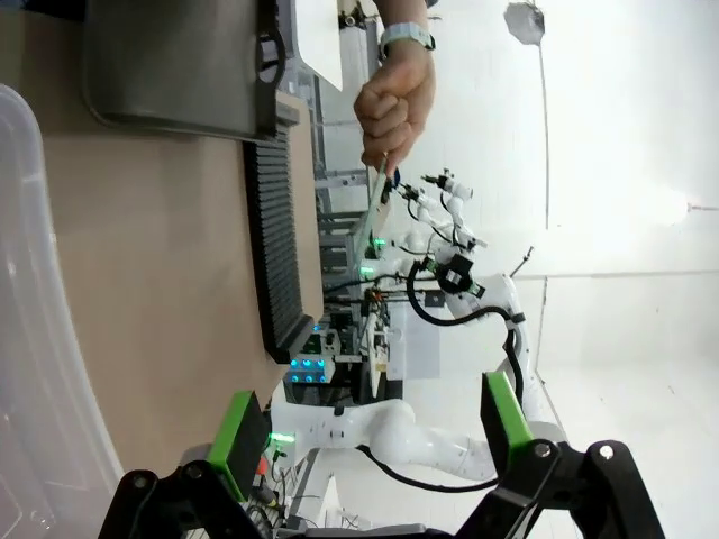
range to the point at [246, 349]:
65.8 centimetres
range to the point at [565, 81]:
363.9 centimetres
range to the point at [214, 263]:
55.7 centimetres
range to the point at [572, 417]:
376.7 centimetres
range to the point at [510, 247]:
430.4 centimetres
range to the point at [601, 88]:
358.1 centimetres
